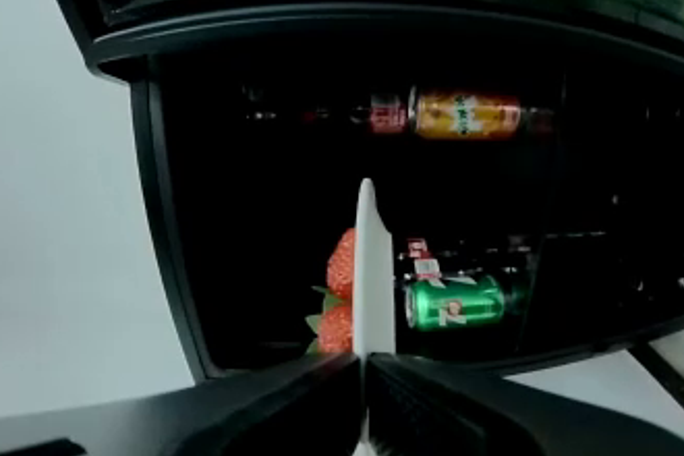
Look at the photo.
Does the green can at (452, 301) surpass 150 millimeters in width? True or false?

false

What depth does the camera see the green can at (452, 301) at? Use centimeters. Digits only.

34.6

